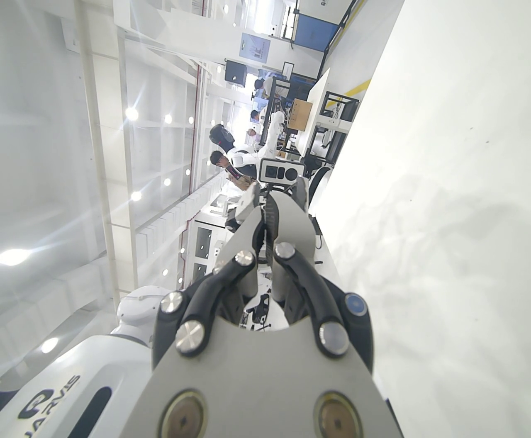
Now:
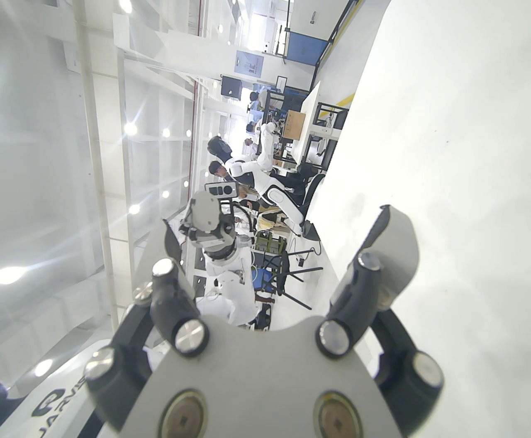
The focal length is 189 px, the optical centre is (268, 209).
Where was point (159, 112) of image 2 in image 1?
[161, 97]
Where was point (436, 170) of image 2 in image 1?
[465, 172]
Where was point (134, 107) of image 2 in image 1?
[135, 91]
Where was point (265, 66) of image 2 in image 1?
[272, 50]
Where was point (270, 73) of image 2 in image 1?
[277, 58]
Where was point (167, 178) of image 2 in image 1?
[169, 165]
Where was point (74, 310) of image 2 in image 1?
[77, 293]
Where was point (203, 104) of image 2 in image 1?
[207, 90]
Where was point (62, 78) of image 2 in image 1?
[61, 58]
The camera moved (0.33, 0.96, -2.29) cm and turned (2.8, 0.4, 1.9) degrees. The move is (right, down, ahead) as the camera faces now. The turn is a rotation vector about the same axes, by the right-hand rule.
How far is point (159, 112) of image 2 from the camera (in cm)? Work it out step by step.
In image 1: (161, 97)
Lens distortion: small
Corrected for the turn = (161, 97) rotated by (-2.8, -0.4, -1.9) degrees = (159, 112)
Shift in x = 159 − 159 = 0 px, too small to triangulate
Estimated depth ≈ 404.2 cm
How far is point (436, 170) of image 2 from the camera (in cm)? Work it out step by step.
In image 1: (465, 172)
Lens distortion: small
Corrected for the turn = (465, 172) rotated by (-2.8, -0.4, -1.9) degrees = (459, 175)
Shift in x = 459 − 436 = 23 px
Pixels from centre = 459 − 268 = 191 px
Depth = (focal length × move right − pixels from centre × move ahead) / shift = (189 × 0.33 − 191 × (-2.29)) / 23 = (62.37 − (-437.39)) / 23 = 499.76 / 23 = 21.7 cm
